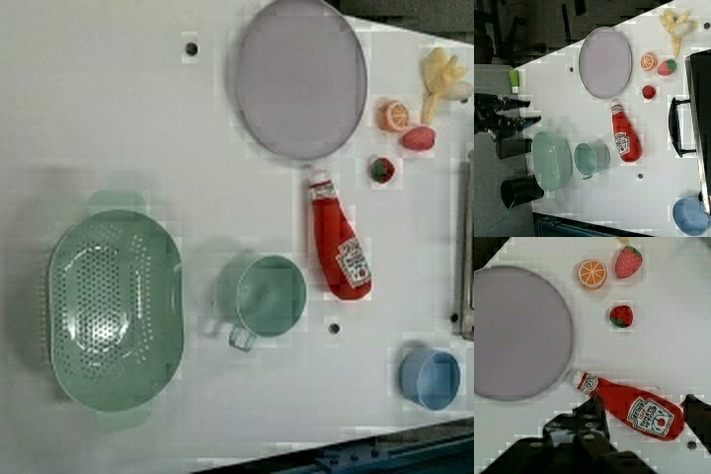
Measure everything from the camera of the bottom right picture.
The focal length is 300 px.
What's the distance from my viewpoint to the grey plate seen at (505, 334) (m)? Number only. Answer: 0.555
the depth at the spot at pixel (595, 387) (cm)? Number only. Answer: 56.3
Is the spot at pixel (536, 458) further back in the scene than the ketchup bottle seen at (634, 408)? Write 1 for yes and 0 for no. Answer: 0
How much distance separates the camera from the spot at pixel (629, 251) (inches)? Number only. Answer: 22.5
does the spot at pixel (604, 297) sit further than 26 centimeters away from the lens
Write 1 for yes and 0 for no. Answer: 1
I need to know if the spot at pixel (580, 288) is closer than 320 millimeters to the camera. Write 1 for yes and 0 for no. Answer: 0
